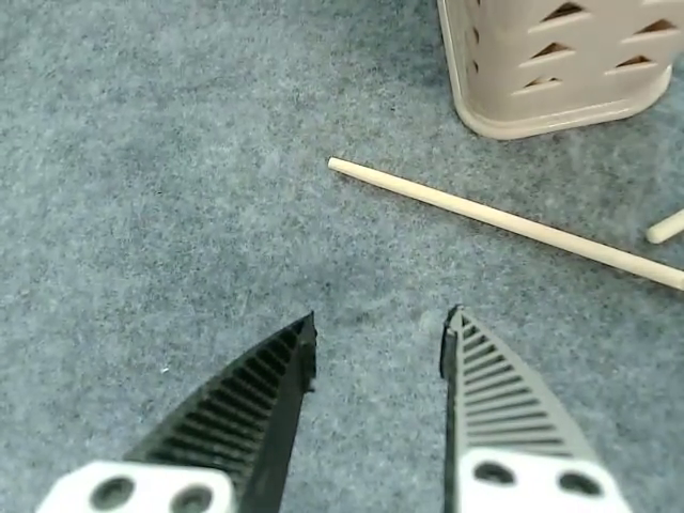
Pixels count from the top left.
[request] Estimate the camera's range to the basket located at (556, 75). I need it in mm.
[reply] approx. 143mm
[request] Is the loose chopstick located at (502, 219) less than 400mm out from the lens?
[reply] yes
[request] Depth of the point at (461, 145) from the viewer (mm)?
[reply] approx. 178mm
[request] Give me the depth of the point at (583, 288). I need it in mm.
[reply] approx. 159mm
